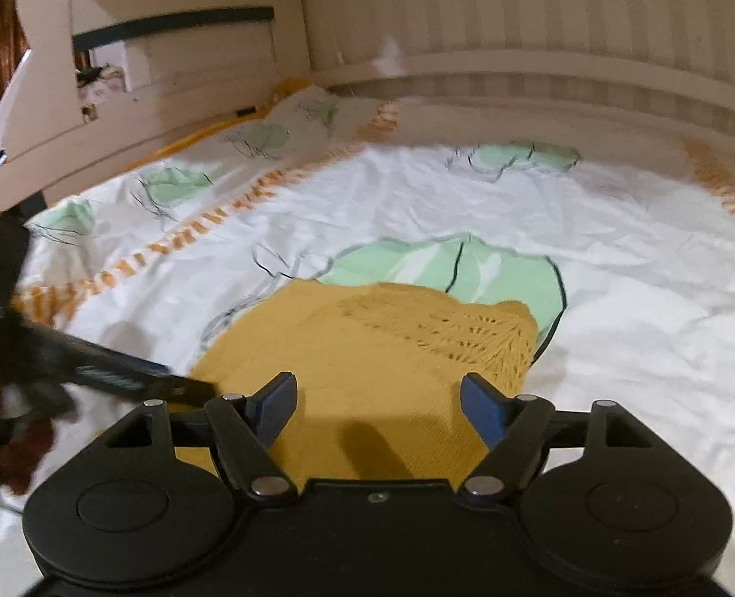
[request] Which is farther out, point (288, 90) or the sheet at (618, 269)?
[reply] Point (288, 90).
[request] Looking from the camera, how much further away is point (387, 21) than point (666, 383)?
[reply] Around 76.1 cm.
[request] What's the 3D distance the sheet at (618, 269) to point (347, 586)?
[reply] Around 32.0 cm.
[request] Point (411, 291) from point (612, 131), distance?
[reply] Around 74.7 cm.
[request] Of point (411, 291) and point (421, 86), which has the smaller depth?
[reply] Point (411, 291).
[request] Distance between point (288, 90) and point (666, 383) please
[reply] Around 126.0 cm.
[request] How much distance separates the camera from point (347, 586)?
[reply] Around 3.7 cm.
